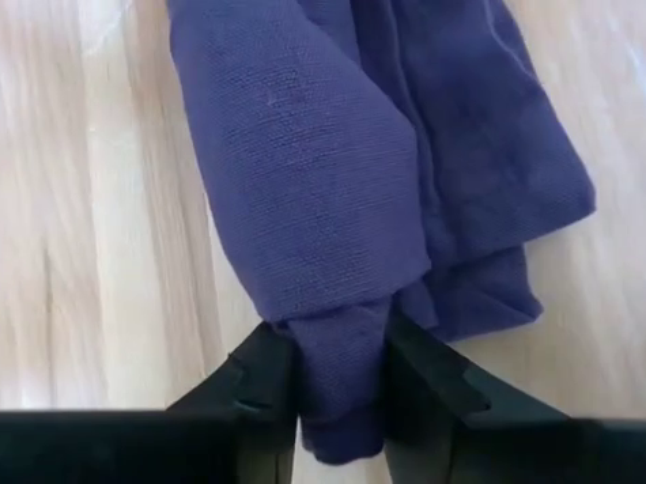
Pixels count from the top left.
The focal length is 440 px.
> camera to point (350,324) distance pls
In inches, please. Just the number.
3.5
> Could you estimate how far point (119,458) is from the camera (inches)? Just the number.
1.4
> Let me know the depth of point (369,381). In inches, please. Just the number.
3.4
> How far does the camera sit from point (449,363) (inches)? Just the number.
3.0
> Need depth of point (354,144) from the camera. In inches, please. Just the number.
3.7
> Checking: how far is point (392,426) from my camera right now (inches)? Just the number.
3.4
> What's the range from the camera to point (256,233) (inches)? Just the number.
3.5
